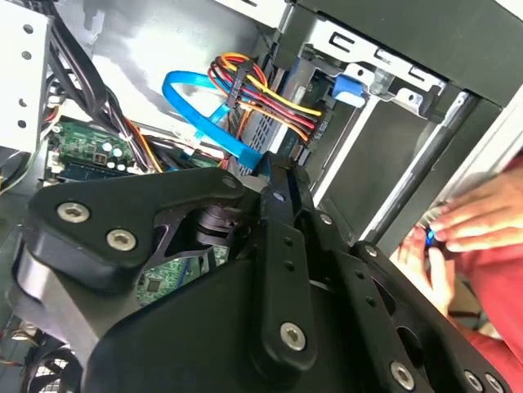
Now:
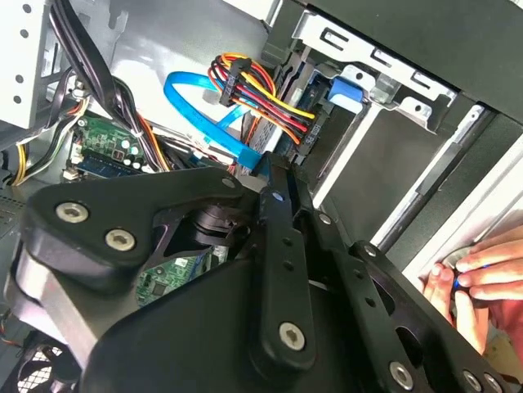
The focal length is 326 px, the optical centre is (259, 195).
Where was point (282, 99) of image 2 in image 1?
[280, 94]
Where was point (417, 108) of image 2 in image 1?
[411, 97]
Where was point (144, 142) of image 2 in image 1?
[134, 145]
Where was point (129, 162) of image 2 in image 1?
[113, 165]
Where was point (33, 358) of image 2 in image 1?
[37, 373]
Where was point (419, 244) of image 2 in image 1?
[415, 218]
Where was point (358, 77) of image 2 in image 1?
[359, 74]
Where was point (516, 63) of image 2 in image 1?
[496, 54]
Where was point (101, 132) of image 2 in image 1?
[79, 136]
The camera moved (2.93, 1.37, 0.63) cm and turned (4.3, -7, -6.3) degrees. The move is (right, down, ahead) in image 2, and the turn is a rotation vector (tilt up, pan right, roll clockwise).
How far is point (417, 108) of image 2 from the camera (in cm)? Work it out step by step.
In image 1: (411, 97)
Lens distortion: small
Without the rotation = (411, 97) rotated by (-4.3, 7, 6.3) degrees = (469, 138)
Parallax in x = 469 - 417 = 52 px
Pixels from centre = 469 - 259 = 210 px
Depth = (focal length × move right - pixels from centre × move ahead) / parallax = (326 × 2.93 - 210 × 0.63) / 52 = (955.18 - 132.3) / 52 = 822.88 / 52 = 15.8 cm
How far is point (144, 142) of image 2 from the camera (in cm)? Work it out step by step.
In image 1: (134, 145)
Lens distortion: small
Without the rotation = (134, 145) rotated by (-4.3, 7, 6.3) degrees = (183, 161)
Parallax in x = 183 - 144 = 39 px
Pixels from centre = 183 - 259 = -76 px
Depth = (focal length × move right - pixels from centre × move ahead) / parallax = (326 × 2.93 - (-76) × 0.63) / 39 = (955.18 - (-47.88)) / 39 = 1003.06 / 39 = 25.7 cm
